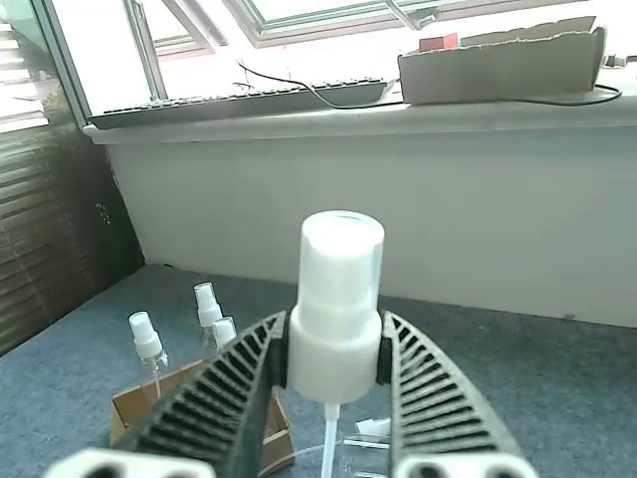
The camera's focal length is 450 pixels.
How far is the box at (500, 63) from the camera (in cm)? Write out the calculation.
Physical span: about 17.8 cm
Edge pixels: (400, 76), (603, 51)
Span in pixels = sqrt((603 - 400)^2 + (76 - 51)^2) = 205 px
Depth = focal length * physical span / span in pixels = 450 * 17.8 / 205 = 39.1 cm
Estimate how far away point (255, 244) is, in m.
0.713
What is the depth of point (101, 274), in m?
0.797
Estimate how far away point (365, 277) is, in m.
0.107
